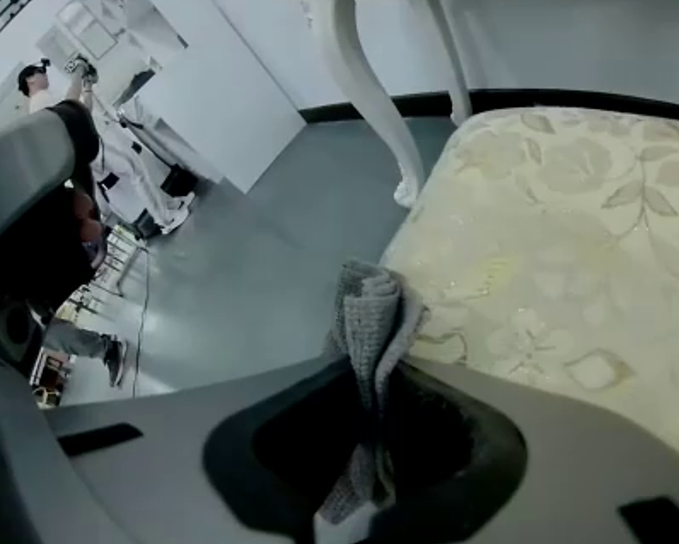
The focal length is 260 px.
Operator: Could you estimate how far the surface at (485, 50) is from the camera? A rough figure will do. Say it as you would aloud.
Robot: four hundred eighty-one millimetres
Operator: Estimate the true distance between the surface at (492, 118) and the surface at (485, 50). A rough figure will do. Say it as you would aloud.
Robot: six hundred seventy-eight millimetres
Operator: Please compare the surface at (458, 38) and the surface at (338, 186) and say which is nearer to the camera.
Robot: the surface at (458, 38)
